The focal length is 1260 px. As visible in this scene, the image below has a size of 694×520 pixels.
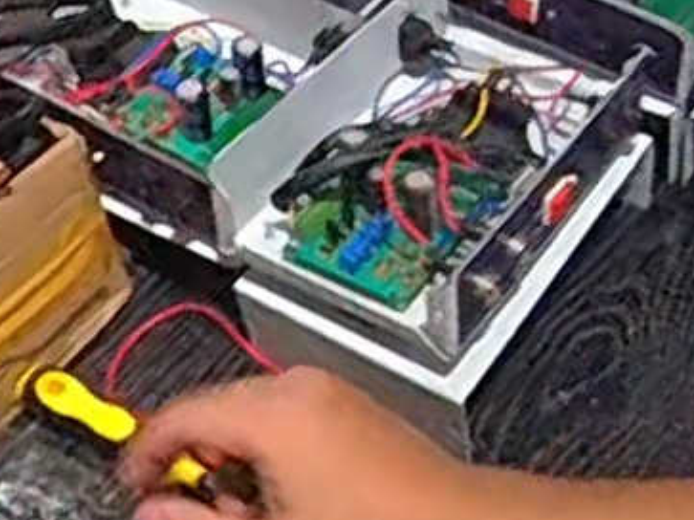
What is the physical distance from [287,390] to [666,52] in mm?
331

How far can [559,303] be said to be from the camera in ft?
2.345

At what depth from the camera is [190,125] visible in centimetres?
70.0

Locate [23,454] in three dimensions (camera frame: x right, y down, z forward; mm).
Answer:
(-165, 99, 673)

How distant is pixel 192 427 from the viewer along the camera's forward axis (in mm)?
510

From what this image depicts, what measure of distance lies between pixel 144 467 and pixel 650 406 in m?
0.288

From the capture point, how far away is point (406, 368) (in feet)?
2.052

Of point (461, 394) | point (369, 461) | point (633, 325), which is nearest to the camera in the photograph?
point (369, 461)

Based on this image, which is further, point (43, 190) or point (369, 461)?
point (43, 190)

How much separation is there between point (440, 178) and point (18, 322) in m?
0.228

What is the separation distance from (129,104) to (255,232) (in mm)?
122

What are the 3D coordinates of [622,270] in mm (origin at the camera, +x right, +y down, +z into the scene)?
(159, 6, 724)

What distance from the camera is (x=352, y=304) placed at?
24.63 inches

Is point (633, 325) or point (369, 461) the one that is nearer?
point (369, 461)

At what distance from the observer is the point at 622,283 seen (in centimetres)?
71.8

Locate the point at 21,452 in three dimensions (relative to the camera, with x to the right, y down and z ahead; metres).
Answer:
(-0.166, 0.098, 0.674)

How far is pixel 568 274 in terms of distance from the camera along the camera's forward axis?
72.8cm

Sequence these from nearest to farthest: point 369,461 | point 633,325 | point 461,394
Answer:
point 369,461
point 461,394
point 633,325

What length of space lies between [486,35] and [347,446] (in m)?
0.342

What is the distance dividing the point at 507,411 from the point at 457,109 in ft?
0.540

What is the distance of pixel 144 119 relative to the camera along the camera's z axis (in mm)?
715

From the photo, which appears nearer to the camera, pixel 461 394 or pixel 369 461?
pixel 369 461

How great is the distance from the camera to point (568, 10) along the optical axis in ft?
2.352
